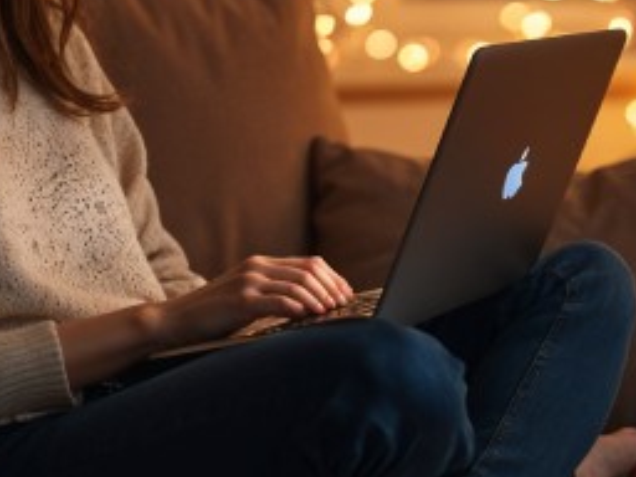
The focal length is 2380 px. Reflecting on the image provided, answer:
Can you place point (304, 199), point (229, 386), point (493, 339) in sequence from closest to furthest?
1. point (229, 386)
2. point (493, 339)
3. point (304, 199)

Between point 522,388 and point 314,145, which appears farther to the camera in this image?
point 314,145

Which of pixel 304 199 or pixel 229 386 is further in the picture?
pixel 304 199

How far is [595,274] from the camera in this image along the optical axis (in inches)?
88.5

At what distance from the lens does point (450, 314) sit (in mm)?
2325

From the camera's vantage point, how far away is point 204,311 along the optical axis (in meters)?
2.07

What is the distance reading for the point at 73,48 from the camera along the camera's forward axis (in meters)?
2.48

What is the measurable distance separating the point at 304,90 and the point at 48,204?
0.59 m

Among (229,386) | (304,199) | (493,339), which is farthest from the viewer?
(304,199)

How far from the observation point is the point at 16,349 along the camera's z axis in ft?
6.73

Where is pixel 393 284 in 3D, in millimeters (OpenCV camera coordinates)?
(64, 39, 2009)

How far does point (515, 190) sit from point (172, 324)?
334mm

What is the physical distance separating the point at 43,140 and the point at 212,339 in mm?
347

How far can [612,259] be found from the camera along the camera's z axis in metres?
2.29

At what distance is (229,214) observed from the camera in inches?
104

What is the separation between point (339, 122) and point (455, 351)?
59 centimetres

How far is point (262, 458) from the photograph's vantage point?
1930 millimetres

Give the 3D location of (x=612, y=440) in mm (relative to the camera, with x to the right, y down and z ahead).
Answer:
(298, 205, 2411)

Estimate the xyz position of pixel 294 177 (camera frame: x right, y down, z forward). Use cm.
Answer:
(-3, -7, 273)

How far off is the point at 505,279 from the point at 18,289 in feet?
1.50

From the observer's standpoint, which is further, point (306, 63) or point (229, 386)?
point (306, 63)

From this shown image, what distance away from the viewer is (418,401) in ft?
6.25

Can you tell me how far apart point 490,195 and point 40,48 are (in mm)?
528
